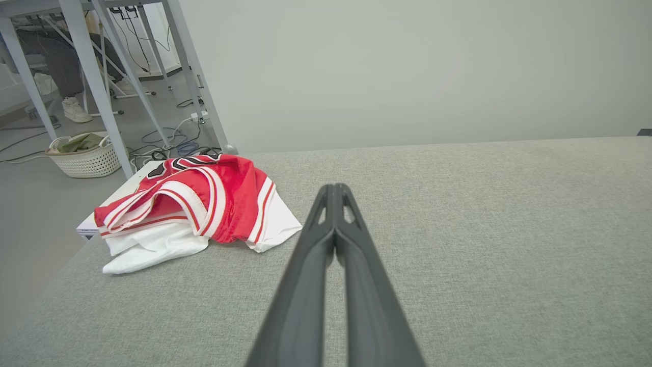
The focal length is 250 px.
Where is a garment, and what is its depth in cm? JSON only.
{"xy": [198, 214], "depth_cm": 27.8}
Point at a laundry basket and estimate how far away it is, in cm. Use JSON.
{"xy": [84, 153], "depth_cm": 104.5}
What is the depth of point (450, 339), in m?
0.196
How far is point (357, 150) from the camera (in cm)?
47.1
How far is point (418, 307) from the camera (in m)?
0.217
